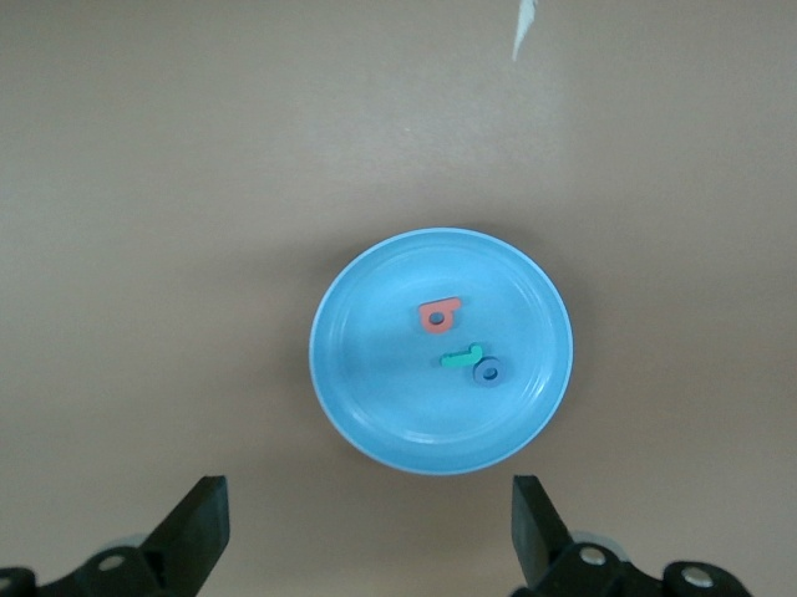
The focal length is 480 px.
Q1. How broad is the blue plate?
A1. 0.194 m

